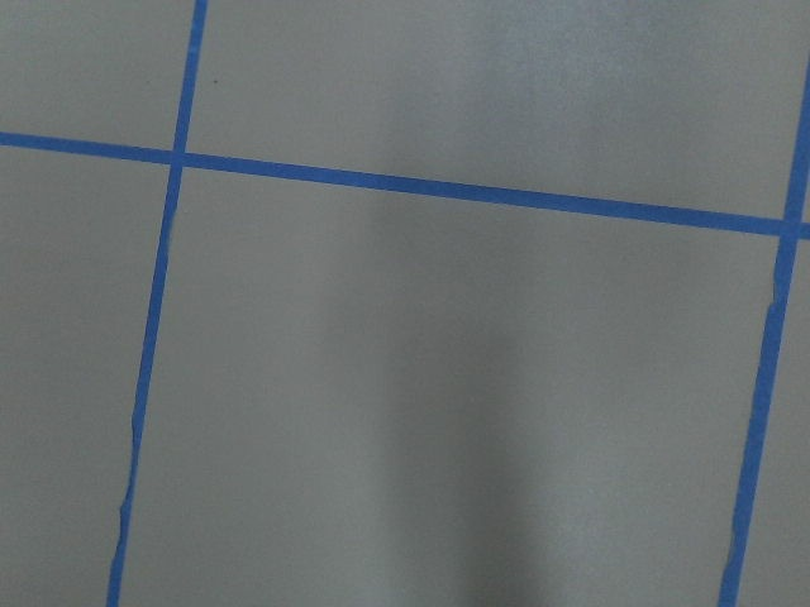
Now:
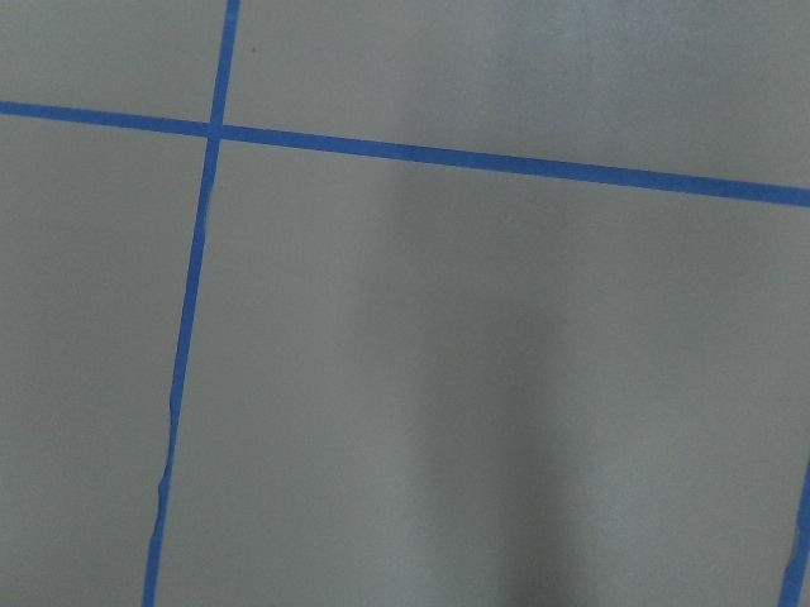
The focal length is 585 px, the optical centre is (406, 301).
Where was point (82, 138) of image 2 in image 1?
[46, 164]
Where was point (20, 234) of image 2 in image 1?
out of view
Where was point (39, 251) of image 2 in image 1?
[2, 275]
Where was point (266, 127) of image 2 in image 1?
[228, 154]
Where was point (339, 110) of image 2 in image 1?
[299, 139]
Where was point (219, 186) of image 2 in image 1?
[182, 211]
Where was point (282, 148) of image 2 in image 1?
[244, 175]
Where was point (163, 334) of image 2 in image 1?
[126, 356]
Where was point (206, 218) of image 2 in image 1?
[169, 242]
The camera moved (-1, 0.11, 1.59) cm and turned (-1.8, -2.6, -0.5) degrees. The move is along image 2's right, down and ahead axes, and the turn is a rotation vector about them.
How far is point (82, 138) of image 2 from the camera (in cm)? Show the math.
In image 1: (46, 164)
Lens distortion: small
With the camera's turn undone = (46, 164) rotated by (1.8, 2.6, 0.5) degrees = (80, 145)
Shift in y = 145 − 138 = 7 px, too small to triangulate
Depth ≈ 42.1 cm
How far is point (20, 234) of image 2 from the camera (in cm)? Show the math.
In image 1: out of view, so can't triangulate
Depth ≈ 43.5 cm
